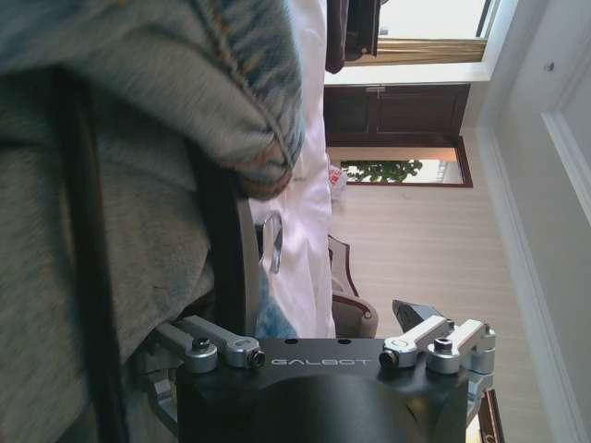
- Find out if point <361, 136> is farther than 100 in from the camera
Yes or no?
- Yes.
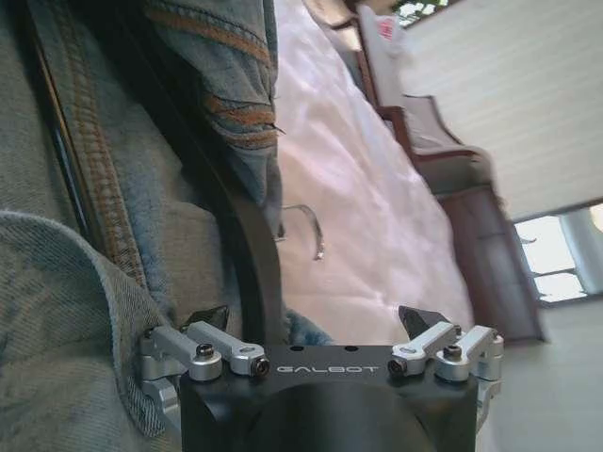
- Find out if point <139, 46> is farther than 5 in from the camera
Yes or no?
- Yes.
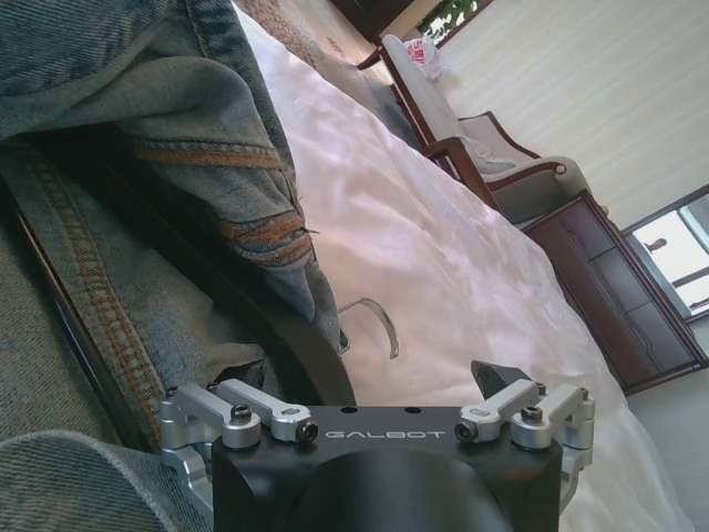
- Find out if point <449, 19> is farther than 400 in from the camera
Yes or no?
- No.
